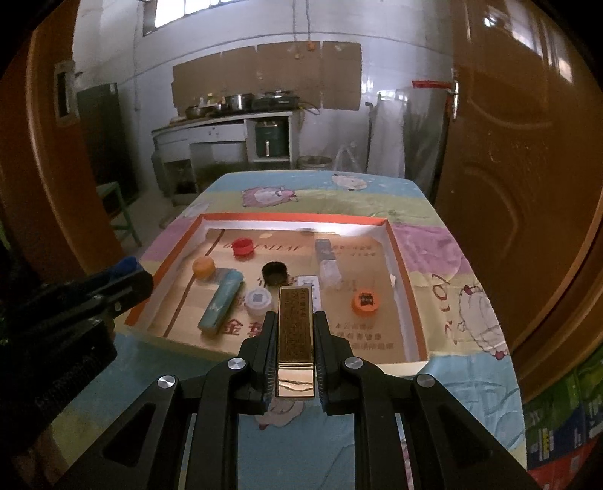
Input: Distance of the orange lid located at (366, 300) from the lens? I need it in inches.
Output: 9.2
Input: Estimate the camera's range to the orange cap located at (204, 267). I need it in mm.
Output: 276
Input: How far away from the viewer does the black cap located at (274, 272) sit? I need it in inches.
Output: 10.5
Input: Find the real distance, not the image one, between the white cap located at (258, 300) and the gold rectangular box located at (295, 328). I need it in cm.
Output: 13.9
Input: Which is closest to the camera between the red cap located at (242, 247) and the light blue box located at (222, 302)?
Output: light blue box
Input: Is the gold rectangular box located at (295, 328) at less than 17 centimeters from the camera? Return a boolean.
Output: true
